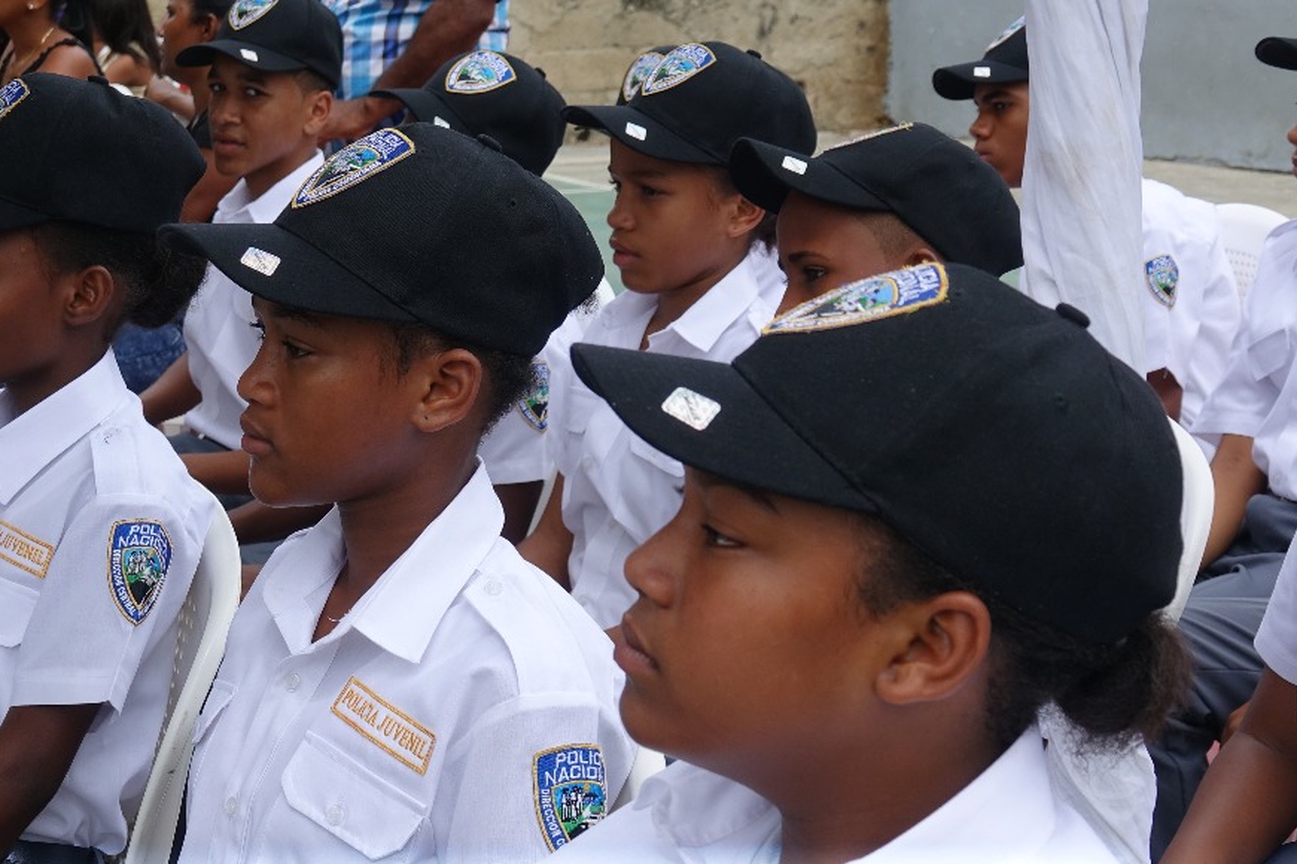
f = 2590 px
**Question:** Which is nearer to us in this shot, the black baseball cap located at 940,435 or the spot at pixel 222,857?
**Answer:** black baseball cap located at 940,435

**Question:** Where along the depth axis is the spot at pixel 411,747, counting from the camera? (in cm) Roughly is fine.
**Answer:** 150

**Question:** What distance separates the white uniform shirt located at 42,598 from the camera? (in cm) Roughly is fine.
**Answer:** 174

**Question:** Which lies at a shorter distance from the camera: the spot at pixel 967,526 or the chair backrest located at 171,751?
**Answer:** spot at pixel 967,526

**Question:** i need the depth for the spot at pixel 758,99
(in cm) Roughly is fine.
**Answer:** 232

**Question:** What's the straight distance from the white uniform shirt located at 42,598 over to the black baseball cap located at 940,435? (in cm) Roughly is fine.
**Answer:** 72

